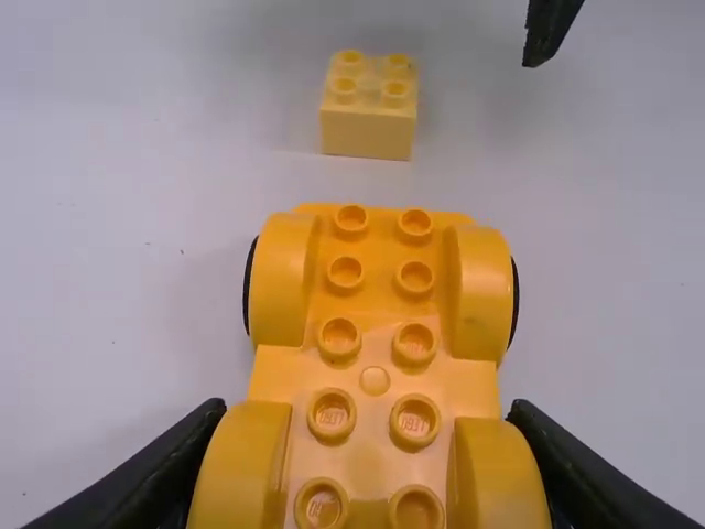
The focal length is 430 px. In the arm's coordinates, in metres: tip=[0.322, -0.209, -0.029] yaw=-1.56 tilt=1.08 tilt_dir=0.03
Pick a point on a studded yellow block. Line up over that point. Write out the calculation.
Studded yellow block: at (368, 107)
Going straight down, the gripper lands at: (364, 424)
Offset right in the image ≈ 0.003 m
Offset up in the image ≈ 0.097 m
Image right, in the arm's axes = (cos(yaw), sin(yaw)) = (cos(-1.56), sin(-1.56)) = (0.011, -1.000)
Image up, in the arm's axes = (-sin(yaw), cos(yaw)) = (1.000, 0.011)
Move = offset right · image right + offset up · image up = 0.003 · (0.011, -1.000) + 0.097 · (1.000, 0.011) = (0.097, -0.002) m
New position = tip + move = (0.322, -0.209) + (0.097, -0.002) = (0.419, -0.211) m
Length of the move = √(0.097² + (-0.002)²) = 0.097 m
Lined up already (within 0.02 m)? 0.097 ≥ 0.02, so no
